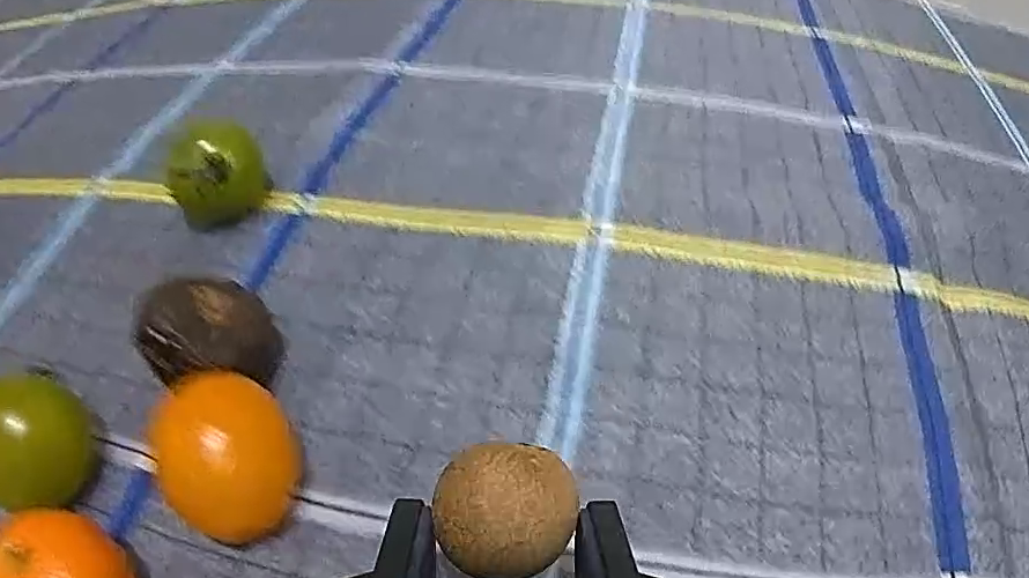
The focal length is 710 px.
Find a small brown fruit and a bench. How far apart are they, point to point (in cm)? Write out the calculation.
Small brown fruit: pixel (504, 511), depth ≈ 10.9 cm
Bench: pixel (739, 365), depth ≈ 19.2 cm
Gap in the image plane ≈ 6.9 cm
Depth gap = 19.2 − 10.9 = 8.3 cm
Distance = √(gap in the image plane² + depth gap²) = √(6.9² + 8.3²) = 10.8 cm
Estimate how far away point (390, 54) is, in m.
0.328
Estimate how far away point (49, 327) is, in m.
0.211
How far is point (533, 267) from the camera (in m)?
0.221
